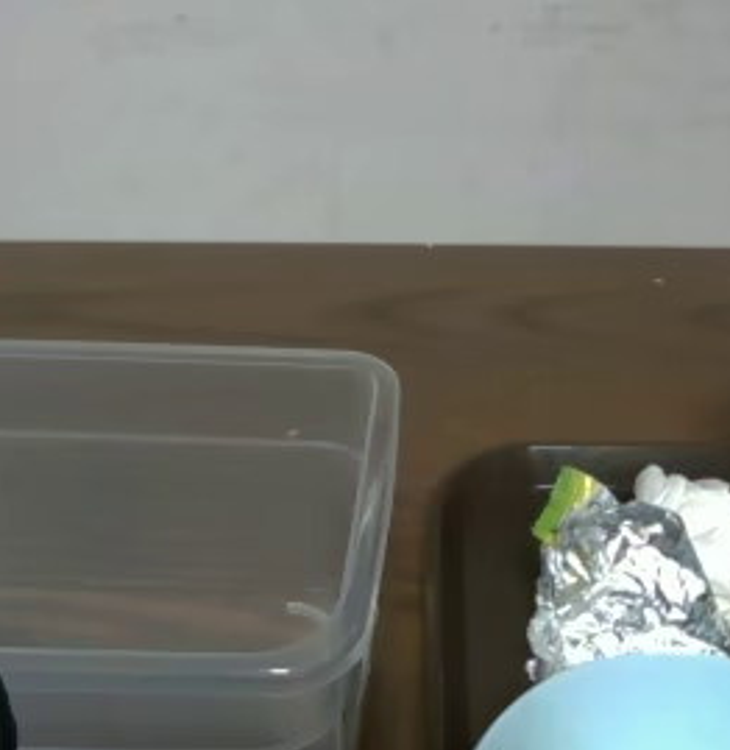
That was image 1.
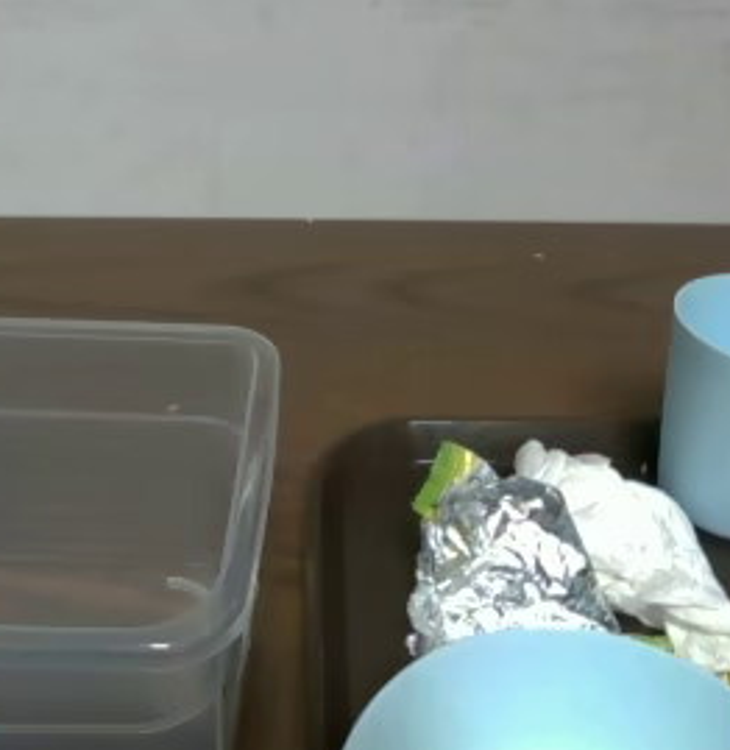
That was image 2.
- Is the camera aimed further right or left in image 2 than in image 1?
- right
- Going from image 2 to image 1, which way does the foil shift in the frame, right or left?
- right
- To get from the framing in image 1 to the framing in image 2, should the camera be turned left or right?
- right
